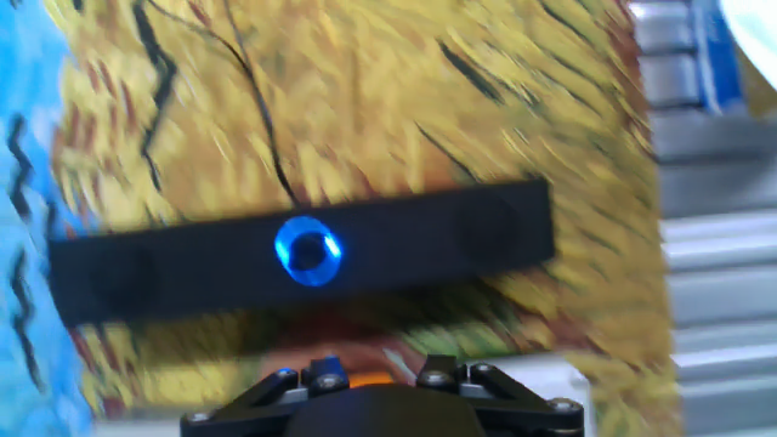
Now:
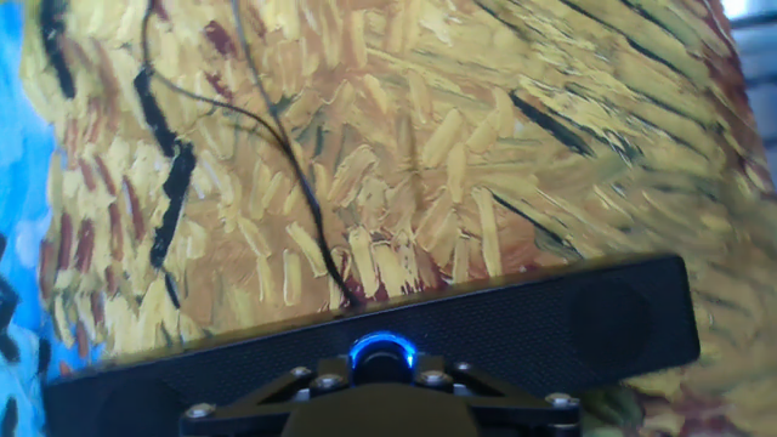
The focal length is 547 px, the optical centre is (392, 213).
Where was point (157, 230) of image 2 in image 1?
[146, 130]
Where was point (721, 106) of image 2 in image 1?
[617, 70]
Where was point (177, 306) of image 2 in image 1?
[159, 191]
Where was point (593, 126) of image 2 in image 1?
[505, 78]
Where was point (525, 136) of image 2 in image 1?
[448, 80]
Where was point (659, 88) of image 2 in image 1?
[568, 51]
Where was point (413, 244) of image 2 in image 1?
[350, 161]
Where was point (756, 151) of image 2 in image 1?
[643, 113]
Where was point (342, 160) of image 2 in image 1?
[297, 85]
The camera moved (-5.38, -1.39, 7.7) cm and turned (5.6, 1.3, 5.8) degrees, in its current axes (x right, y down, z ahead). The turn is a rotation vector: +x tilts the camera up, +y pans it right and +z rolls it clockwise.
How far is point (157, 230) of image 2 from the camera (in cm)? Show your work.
In image 1: (146, 130)
Lens distortion: small
With the camera's turn undone = (146, 130) rotated by (-5.6, -1.3, -5.8) degrees = (128, 209)
Parallax in x = 128 - 157 = -29 px
Pixels from centre = 128 - 392 = -264 px
Depth = (focal length * move right - pixels from centre * move ahead) / parallax = (547 * (-5.38) - (-264) * 7.7) / (-29) = (-2942.86 - (-2032.8)) / (-29) = -910.06 / (-29) = 31.4 cm
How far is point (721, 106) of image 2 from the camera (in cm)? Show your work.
In image 1: (617, 70)
Lens distortion: small
With the camera's turn undone = (617, 70) rotated by (-5.6, -1.3, -5.8) degrees = (585, 106)
Parallax in x = 585 - 721 = -136 px
Pixels from centre = 585 - 392 = 193 px
Depth = (focal length * move right - pixels from centre * move ahead) / parallax = (547 * (-5.38) - 193 * 7.7) / (-136) = (-2942.86 - 1486.1) / (-136) = -4428.96 / (-136) = 32.6 cm
